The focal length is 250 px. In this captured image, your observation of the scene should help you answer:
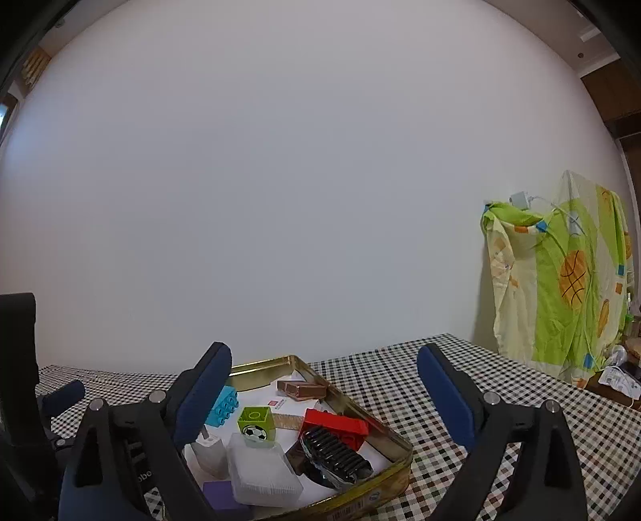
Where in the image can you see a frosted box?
(263, 472)

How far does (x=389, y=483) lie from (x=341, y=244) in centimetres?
38.0

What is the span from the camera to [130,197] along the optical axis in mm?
347

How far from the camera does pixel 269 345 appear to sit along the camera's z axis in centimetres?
43.4

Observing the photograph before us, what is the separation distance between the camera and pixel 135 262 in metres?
0.36

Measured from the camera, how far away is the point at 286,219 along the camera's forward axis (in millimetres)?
421

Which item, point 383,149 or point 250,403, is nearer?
point 250,403

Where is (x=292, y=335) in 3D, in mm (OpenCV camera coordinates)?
(-54, 108, 446)

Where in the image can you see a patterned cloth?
[561,289]

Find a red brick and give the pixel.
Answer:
(336, 426)

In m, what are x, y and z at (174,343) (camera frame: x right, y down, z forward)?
(-0.275, 0.124, 0.394)

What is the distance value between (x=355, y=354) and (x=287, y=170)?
1.238ft

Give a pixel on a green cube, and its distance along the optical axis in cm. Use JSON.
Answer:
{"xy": [256, 426], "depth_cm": 21.4}

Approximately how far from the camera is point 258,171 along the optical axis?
1.301 feet

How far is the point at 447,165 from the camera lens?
0.46 meters

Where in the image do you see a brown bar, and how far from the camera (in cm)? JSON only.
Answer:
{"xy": [301, 390], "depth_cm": 28.7}

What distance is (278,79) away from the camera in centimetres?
37.1

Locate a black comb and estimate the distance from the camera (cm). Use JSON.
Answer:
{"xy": [334, 457], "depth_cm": 15.3}

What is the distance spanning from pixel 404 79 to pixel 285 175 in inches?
14.82

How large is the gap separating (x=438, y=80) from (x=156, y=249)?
74.1 centimetres

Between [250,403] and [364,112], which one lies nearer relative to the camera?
[250,403]

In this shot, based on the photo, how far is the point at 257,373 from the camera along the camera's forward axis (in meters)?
0.36
